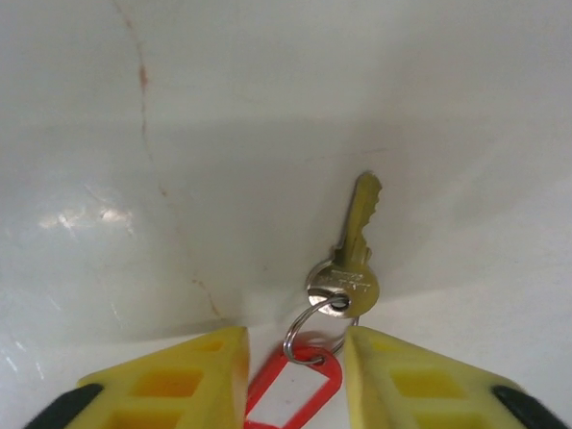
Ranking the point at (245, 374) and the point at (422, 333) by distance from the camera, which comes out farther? The point at (422, 333).
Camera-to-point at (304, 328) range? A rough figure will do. 10 centimetres.
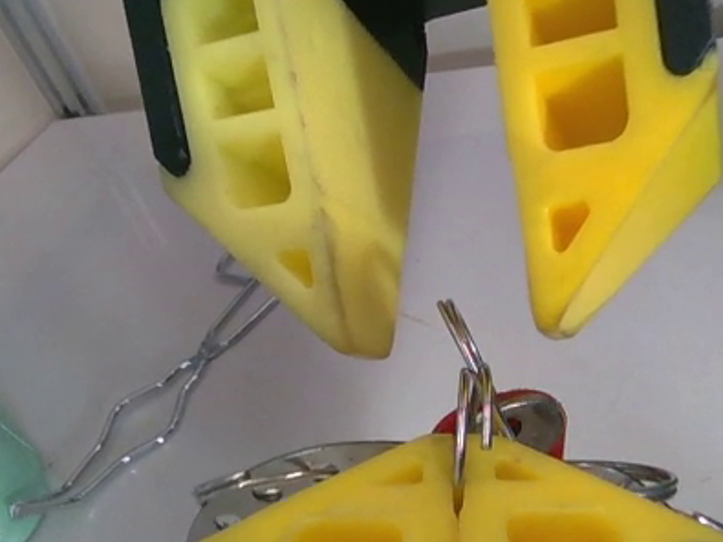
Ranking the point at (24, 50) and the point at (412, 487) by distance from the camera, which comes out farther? The point at (24, 50).
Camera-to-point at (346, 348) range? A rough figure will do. 10 centimetres.
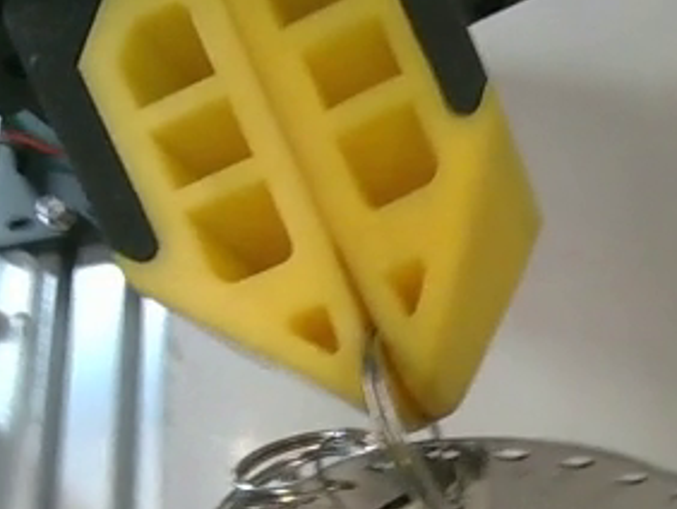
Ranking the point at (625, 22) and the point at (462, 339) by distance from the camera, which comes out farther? The point at (625, 22).
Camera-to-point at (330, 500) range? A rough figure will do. 11 centimetres.
